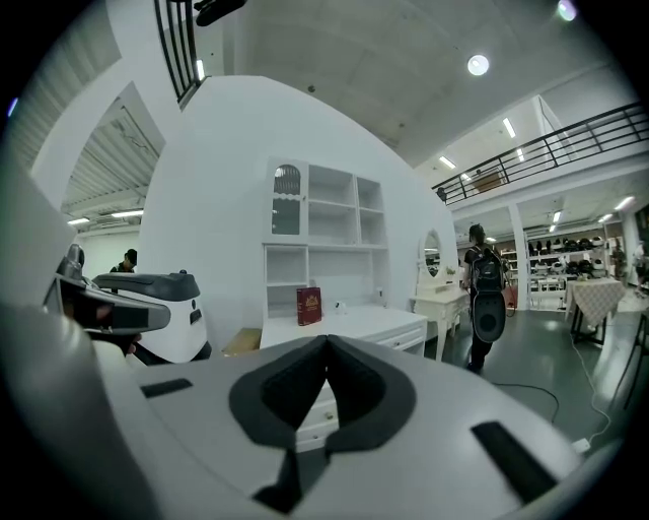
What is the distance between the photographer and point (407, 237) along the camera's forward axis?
1.745 meters

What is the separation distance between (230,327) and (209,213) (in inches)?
36.05

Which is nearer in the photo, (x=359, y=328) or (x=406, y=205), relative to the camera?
(x=359, y=328)

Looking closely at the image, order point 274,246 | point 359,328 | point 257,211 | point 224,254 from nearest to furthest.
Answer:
point 359,328
point 274,246
point 224,254
point 257,211

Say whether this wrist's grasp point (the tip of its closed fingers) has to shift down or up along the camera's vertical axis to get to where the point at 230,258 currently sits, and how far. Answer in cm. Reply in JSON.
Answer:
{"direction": "up", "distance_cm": 5.6}

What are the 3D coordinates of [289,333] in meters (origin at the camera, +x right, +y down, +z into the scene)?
(-0.206, 0.403, 0.761)

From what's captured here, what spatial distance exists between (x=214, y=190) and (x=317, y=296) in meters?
1.198

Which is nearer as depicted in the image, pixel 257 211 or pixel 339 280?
pixel 257 211

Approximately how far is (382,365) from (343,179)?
4.784 feet

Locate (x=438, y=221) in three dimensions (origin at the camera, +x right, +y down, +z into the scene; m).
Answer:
(1.762, -0.589, 2.081)

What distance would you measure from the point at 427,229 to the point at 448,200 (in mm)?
3659

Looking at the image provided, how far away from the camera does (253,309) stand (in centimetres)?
108.3

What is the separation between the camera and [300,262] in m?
1.220

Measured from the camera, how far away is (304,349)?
8.6 cm

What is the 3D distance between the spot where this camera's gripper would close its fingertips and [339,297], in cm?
128.3

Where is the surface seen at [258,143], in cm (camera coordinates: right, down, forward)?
(-66.6, -110.1, 117.8)

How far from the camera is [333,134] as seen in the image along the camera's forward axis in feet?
4.892

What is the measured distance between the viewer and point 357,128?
1.659 metres

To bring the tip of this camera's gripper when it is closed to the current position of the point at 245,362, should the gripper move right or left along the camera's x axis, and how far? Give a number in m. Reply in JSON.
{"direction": "left", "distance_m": 0.036}

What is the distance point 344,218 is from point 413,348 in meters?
1.197

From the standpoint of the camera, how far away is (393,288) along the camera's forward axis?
1.594m

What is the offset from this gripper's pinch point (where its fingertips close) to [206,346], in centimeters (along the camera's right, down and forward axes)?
(-75.2, 49.6, 61.8)

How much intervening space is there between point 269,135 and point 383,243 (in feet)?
5.054

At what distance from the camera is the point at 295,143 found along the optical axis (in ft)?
4.304

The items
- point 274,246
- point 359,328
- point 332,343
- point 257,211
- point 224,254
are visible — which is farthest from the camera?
point 257,211

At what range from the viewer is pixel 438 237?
191.6cm

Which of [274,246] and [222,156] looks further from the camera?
[222,156]
